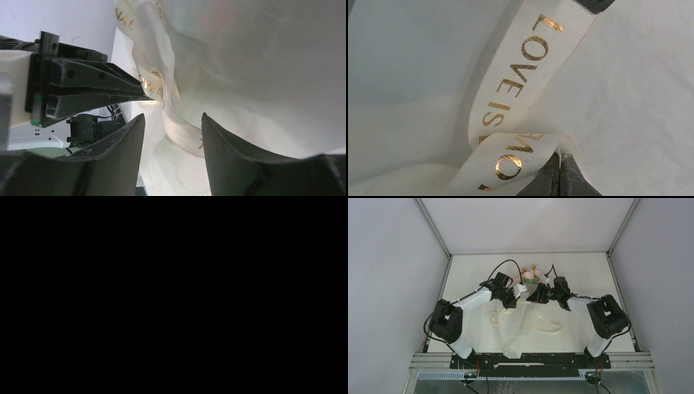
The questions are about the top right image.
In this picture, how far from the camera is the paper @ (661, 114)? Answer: Approximately 19.7 cm.
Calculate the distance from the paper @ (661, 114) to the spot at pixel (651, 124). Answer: Approximately 0.9 cm.
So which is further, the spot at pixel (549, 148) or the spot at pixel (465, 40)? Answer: The spot at pixel (465, 40).
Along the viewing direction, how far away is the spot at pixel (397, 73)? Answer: Approximately 20.2 cm.
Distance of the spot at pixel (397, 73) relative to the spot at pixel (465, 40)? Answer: Approximately 4.5 cm.
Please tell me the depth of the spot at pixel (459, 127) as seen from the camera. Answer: Approximately 20.7 cm.
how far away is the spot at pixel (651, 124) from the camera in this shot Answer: Approximately 19.7 cm.
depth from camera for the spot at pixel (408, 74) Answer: Approximately 20.2 cm.
